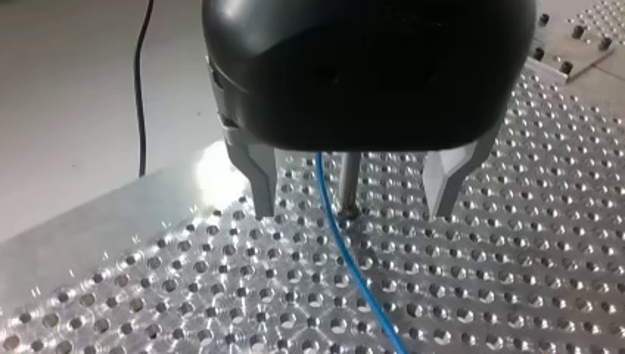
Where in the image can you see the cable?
(353, 266)

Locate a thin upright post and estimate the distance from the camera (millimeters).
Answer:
(348, 183), 283 millimeters

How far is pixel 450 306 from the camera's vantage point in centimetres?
25.9

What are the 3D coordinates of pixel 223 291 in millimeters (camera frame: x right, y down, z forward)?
(-55, 59, 262)

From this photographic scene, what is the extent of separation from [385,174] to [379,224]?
49mm

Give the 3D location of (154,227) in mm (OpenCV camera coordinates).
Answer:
(-106, 24, 292)

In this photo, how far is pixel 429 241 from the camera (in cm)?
29.0

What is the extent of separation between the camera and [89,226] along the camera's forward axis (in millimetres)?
291

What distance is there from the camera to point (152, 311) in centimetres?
25.2

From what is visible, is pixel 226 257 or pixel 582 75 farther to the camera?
pixel 582 75

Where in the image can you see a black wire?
(139,81)

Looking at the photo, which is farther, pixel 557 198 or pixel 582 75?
pixel 582 75

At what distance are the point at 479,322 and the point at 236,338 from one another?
5.34 inches

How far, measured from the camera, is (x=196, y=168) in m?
0.33

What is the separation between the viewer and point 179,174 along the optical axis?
1.066ft

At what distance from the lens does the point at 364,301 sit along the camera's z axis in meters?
0.26

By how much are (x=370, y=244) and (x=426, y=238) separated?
1.48 inches

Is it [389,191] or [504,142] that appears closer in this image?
[389,191]

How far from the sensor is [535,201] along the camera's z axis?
0.32 meters
